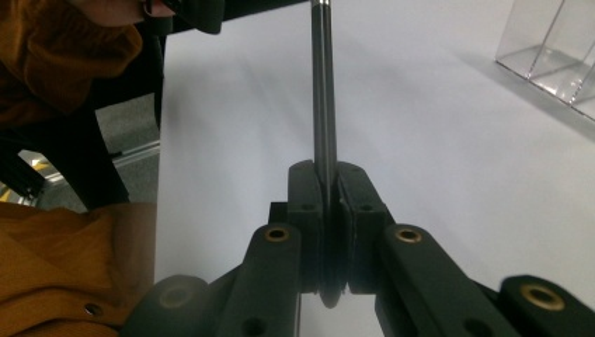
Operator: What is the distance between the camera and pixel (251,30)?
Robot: About 0.430 meters
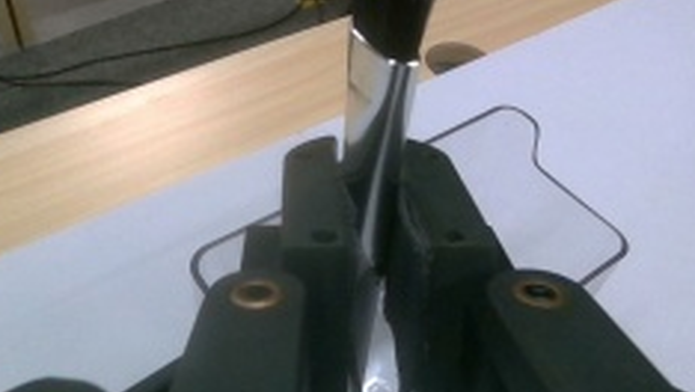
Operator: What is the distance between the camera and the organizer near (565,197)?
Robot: About 0.224 meters
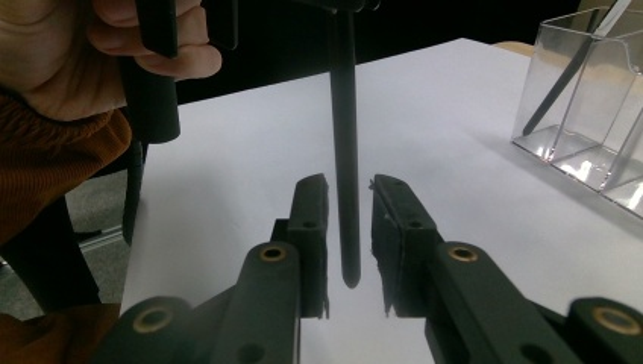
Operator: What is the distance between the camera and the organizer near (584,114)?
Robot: About 0.222 meters
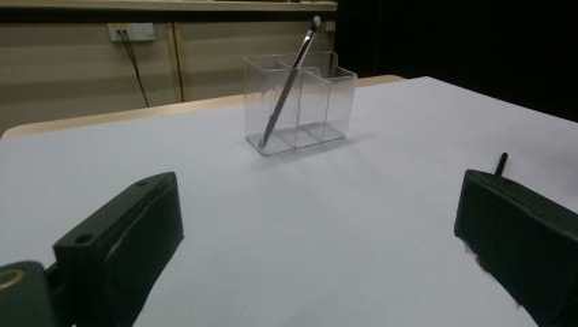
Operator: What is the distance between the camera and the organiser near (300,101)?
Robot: About 0.330 meters
